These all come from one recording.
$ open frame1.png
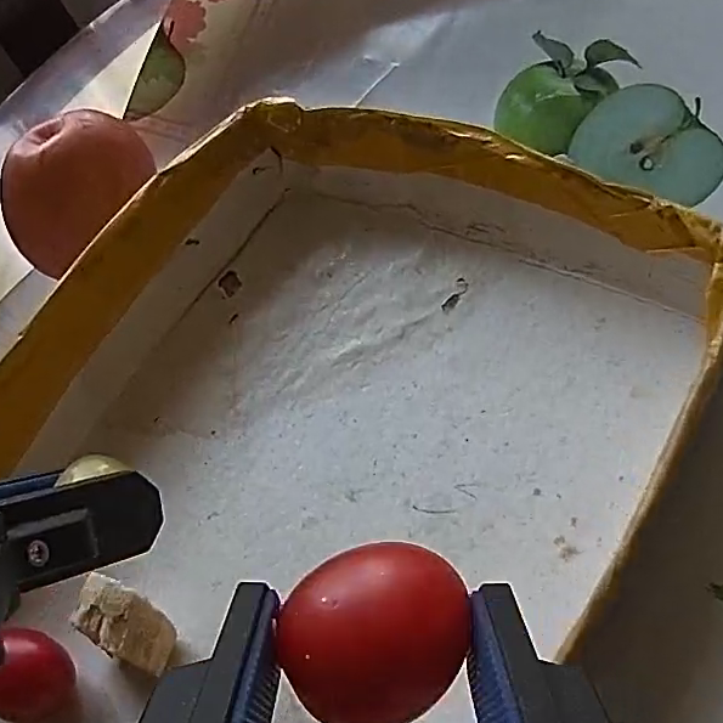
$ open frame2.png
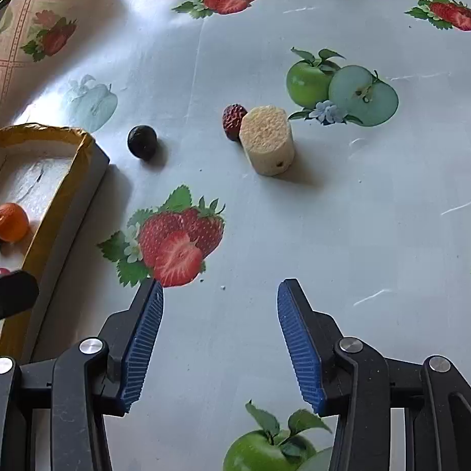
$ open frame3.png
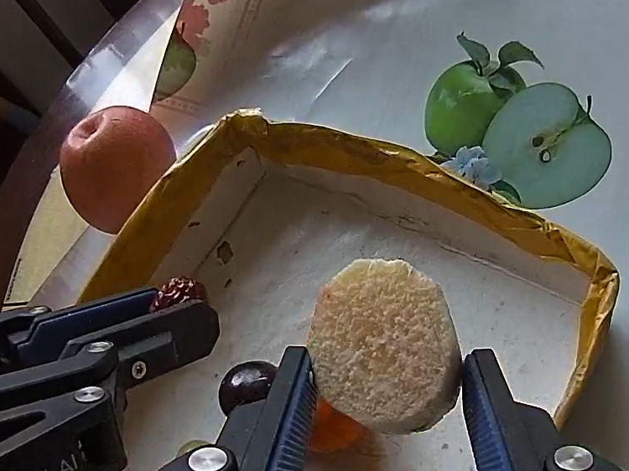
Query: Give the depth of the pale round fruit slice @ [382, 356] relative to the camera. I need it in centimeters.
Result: 11.1
